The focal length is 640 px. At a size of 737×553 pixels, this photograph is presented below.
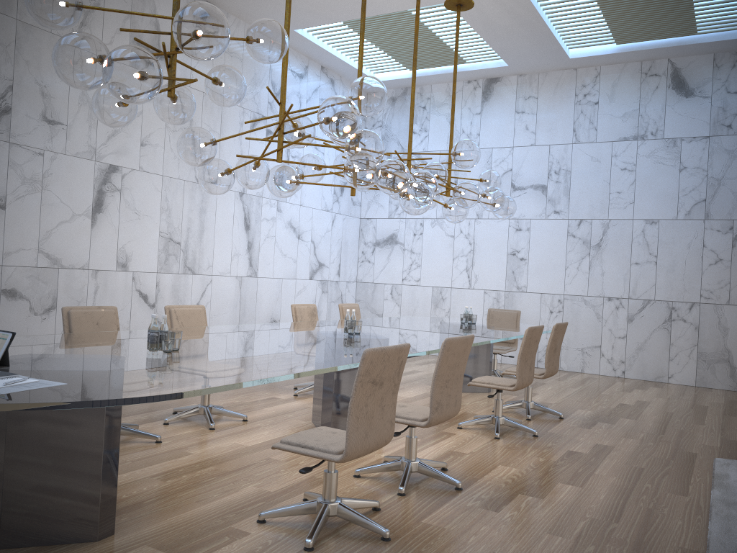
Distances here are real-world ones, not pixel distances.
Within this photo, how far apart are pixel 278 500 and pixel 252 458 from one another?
87cm

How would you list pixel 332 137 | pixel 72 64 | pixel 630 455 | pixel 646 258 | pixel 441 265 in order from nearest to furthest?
pixel 72 64 → pixel 332 137 → pixel 630 455 → pixel 646 258 → pixel 441 265

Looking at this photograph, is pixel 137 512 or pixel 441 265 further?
pixel 441 265

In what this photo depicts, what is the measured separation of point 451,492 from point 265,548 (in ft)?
4.66

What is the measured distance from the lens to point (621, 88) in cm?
1020

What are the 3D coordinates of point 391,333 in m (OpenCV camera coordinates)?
(0.21, 0.53, 5.99)

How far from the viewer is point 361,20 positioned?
5.58 m

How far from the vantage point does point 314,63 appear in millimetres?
10972

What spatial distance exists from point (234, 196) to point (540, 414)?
5.31 m

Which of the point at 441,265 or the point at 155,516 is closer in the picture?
the point at 155,516

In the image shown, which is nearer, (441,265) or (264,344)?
(264,344)

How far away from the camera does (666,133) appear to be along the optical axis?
32.3 feet

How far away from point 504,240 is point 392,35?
3.87 metres

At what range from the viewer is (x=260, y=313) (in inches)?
395

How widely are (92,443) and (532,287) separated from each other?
8.80m

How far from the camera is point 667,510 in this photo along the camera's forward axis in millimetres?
3976

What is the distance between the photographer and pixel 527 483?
4.35 m

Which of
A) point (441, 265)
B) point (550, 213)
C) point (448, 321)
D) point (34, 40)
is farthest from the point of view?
point (441, 265)

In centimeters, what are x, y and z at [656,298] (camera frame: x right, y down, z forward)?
(445, 34, 985)

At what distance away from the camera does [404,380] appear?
8530 mm

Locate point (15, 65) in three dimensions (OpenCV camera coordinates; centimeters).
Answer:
(-359, -214, 648)

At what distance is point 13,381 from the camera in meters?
2.51

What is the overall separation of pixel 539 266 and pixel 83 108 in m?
7.27
